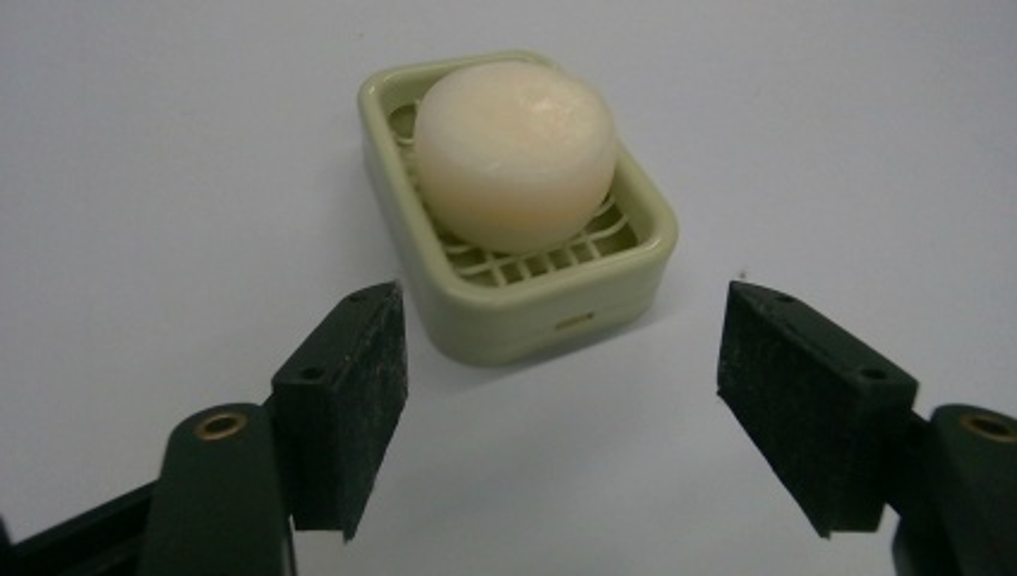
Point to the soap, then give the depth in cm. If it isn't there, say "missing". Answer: (516, 152), 15.6 centimetres
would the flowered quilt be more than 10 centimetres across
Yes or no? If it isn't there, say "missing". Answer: missing
